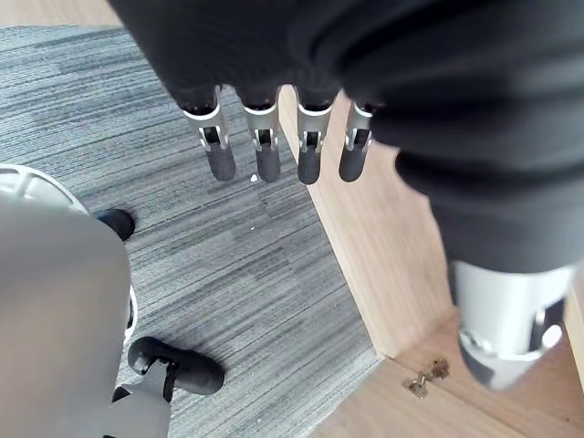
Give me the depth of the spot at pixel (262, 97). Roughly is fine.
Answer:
roughly 4 in
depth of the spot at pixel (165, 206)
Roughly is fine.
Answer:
roughly 22 in
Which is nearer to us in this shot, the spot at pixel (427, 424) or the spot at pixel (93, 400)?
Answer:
the spot at pixel (93, 400)
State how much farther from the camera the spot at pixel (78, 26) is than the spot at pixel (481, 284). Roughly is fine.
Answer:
roughly 18 in
